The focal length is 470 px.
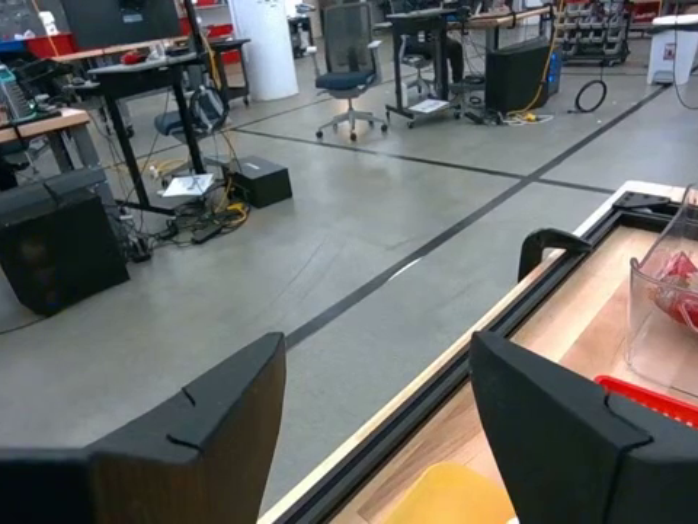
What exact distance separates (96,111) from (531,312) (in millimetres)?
3191

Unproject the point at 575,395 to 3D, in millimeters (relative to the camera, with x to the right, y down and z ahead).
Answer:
(35, 21, 73)

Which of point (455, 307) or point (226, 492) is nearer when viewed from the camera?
point (226, 492)

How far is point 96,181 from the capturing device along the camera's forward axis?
2.332 metres

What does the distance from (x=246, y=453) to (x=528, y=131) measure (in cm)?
428.4

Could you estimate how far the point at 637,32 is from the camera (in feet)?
19.509

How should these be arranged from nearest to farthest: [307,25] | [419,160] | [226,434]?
[226,434] → [419,160] → [307,25]

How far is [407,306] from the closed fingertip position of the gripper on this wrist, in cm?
190.1

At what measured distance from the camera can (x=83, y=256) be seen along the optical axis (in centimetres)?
224.7

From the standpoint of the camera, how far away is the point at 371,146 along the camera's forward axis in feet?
13.212

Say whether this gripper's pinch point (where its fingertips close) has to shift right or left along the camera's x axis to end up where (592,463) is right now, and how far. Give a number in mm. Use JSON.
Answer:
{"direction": "right", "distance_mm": 26}

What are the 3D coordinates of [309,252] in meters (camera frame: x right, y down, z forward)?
(-0.214, -0.050, 2.510)

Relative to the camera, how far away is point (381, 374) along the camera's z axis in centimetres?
165.2

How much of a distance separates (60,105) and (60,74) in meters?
0.290

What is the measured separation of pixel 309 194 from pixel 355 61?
4.622 ft

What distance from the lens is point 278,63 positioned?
18.520 feet

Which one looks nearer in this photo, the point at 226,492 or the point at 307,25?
the point at 226,492

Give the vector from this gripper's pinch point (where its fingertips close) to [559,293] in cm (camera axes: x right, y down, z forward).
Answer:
(23.4, 1.6, 43.6)

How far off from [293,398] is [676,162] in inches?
115.85

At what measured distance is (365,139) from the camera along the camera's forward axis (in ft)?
13.817

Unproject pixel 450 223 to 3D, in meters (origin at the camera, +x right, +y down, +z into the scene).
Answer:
(0.558, -0.213, 2.625)

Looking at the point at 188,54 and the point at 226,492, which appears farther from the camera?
the point at 188,54

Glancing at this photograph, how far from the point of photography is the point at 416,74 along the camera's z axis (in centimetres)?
501.2

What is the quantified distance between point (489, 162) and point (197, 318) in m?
2.335

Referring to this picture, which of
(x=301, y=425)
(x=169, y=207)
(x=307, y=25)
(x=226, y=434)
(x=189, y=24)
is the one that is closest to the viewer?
(x=226, y=434)

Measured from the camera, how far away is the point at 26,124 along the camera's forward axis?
83.33 inches

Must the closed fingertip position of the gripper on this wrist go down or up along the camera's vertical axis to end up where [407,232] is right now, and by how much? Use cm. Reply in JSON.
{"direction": "up", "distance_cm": 18.3}
